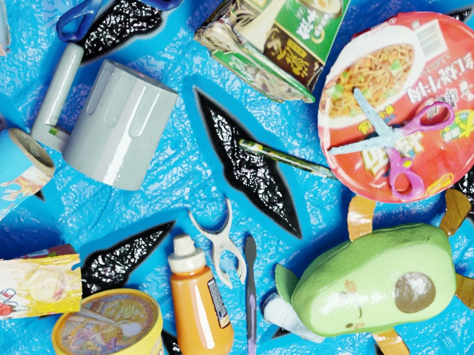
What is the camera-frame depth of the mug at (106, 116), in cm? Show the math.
Edges: (45, 94), (158, 143)
Real span across the view ≈ 12.0 cm
Apparent span = √((158 - 45)² + (143 - 94)²) = 123 px
Focal length ≈ 610 px
Depth = focal length · real span / apparent span = 610 · 12.0 / 123 = 59.5 cm
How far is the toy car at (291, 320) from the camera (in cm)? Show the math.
Edges: (267, 297), (321, 342)
Real span across the view ≈ 8.5 cm
Apparent span = √((321 - 267)² + (342 - 297)²) = 70 px
Depth = focal length · real span / apparent span = 610 · 8.5 / 70 = 74.1 cm
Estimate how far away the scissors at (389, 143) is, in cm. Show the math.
Edges: (442, 101), (401, 200)
Real span across the view ≈ 10.7 cm
Apparent span = √((442 - 401)² + (200 - 101)²) = 107 px
Depth = focal length · real span / apparent span = 610 · 10.7 / 107 = 61.0 cm
